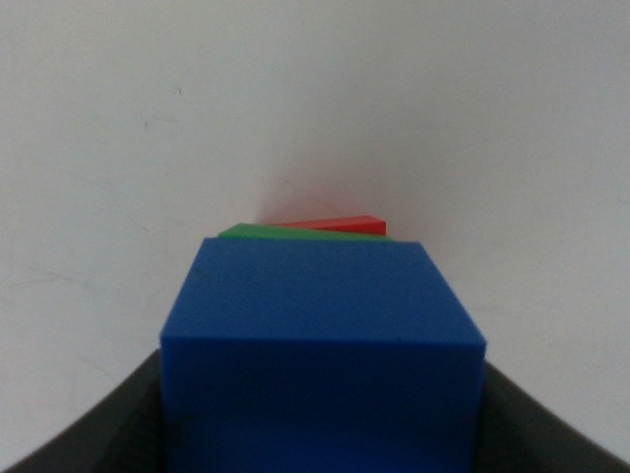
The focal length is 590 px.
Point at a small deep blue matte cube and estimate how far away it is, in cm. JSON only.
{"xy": [324, 346], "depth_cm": 9.3}
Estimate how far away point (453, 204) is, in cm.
24.2
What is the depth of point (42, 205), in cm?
24.6
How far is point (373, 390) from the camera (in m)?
0.094
